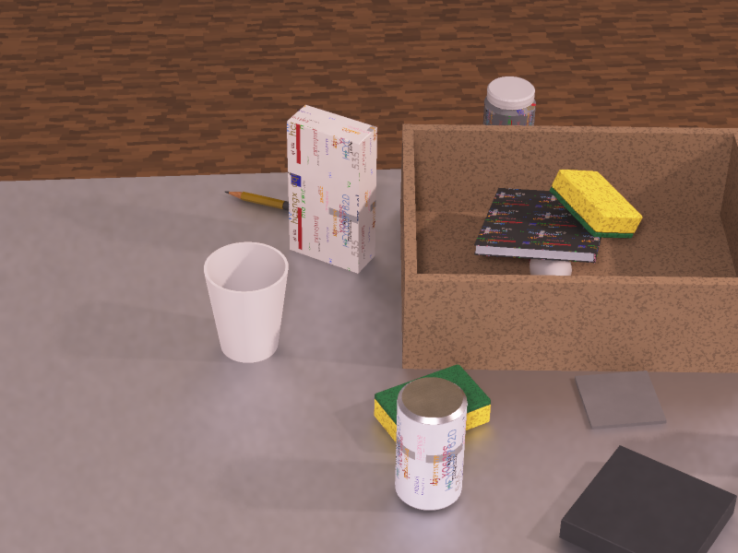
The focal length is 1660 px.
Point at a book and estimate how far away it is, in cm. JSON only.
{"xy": [534, 229], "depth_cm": 183.7}
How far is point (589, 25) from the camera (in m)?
4.15
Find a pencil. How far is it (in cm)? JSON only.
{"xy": [261, 199], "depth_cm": 201.9}
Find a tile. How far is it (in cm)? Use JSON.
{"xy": [620, 400], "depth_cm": 174.4}
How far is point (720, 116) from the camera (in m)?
3.82
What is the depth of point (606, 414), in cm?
172.7
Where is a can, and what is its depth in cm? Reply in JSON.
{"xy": [430, 442], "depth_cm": 156.0}
